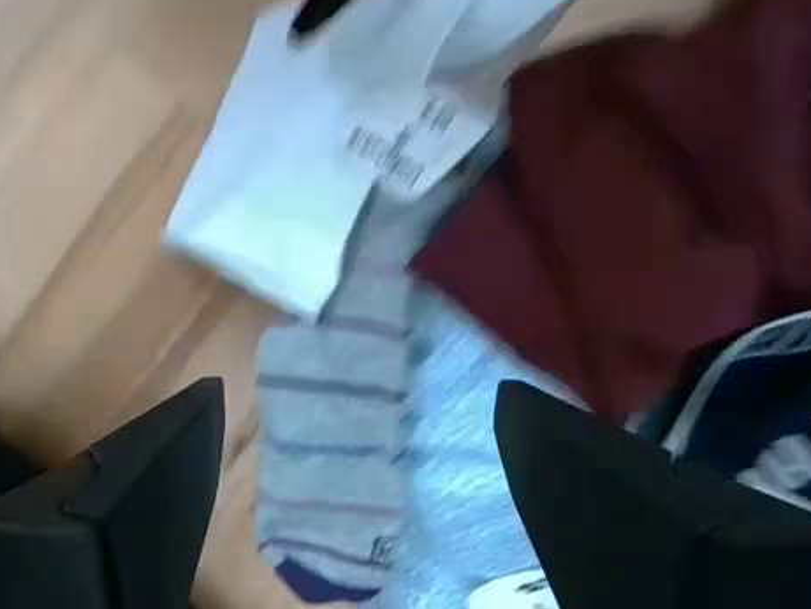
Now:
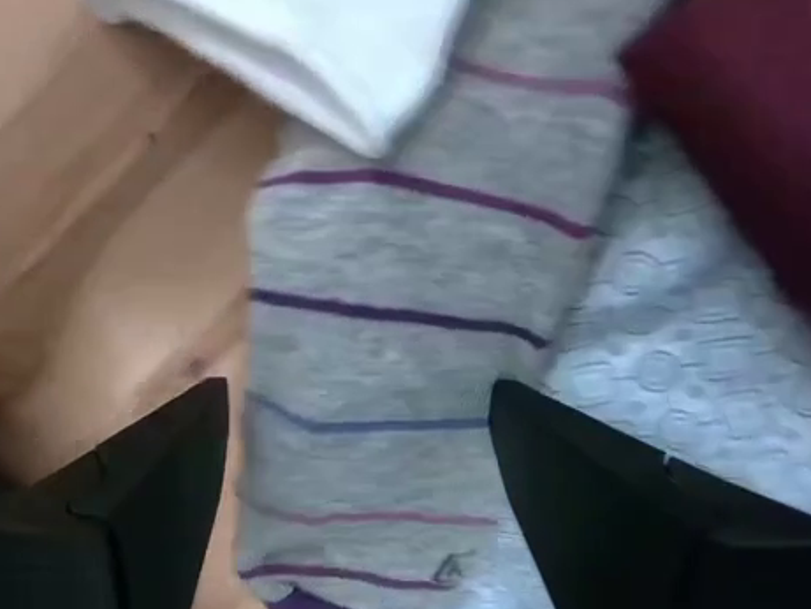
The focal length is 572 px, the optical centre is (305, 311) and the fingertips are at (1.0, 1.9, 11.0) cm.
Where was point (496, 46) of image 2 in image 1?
[360, 258]
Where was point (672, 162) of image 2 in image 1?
[442, 305]
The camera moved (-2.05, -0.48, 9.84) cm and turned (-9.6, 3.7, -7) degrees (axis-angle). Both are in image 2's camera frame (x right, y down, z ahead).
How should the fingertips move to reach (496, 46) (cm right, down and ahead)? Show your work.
Same point in image 1: (360, 258)
Lens distortion: small
Without the rotation = (360, 258) rotated by (9.6, -3.7, 7) degrees = (336, 165)
Shift in x = 336 - 496 = -160 px
Pixels from centre = 336 - 305 = 31 px
Depth = (focal length * move right - pixels from centre * move ahead) / shift = (572 * (-2.05) - 31 * 9.84) / (-160) = (-1172.6 - 305.04) / (-160) = -1477.64 / (-160) = 9.2 cm
Right of the camera = (x - centre x) * depth / focal length = (496 - 305) * 9.2 / 572 = 3.1 cm
Down from the camera = (y - centre y) * depth / focal length = (46 - 311) * 9.2 / 572 = -4.3 cm
From the fingertips = (right, down, depth) - fingertips = (3.1, -4.3, 9.2) - (1.0, 1.9, 11.0) = (2.1, -6.2, -1.8) cm
Would the fingertips close on that exact spot? no
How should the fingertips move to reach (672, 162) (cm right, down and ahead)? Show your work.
Same point in image 1: (442, 305)
Lens distortion: small
Without the rotation = (442, 305) rotated by (9.6, -3.7, 7) degrees = (411, 224)
Shift in x = 411 - 672 = -261 px
Pixels from centre = 411 - 305 = 106 px
Depth = (focal length * move right - pixels from centre * move ahead) / shift = (572 * (-2.05) - 106 * 9.84) / (-261) = (-1172.6 - 1043.04) / (-261) = -2215.64 / (-261) = 8.5 cm
Right of the camera = (x - centre x) * depth / focal length = (672 - 305) * 8.5 / 572 = 5.5 cm
Down from the camera = (y - centre y) * depth / focal length = (162 - 311) * 8.5 / 572 = -2.2 cm
From the fingertips = (right, down, depth) - fingertips = (5.5, -2.2, 8.5) - (1.0, 1.9, 11.0) = (4.5, -4.1, -2.5) cm
Would the fingertips close on that exact spot? no
